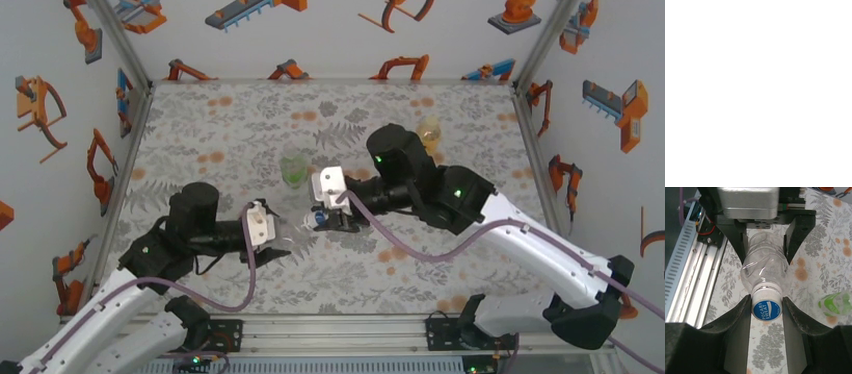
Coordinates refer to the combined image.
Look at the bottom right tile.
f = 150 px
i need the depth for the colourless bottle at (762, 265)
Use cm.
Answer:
20.2 cm
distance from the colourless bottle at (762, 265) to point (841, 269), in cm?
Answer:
44.6 cm
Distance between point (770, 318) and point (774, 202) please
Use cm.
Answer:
10.4 cm
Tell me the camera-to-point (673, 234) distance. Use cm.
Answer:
45.5 cm
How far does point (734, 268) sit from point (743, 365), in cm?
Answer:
38.1 cm
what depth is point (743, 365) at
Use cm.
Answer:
9.9 cm
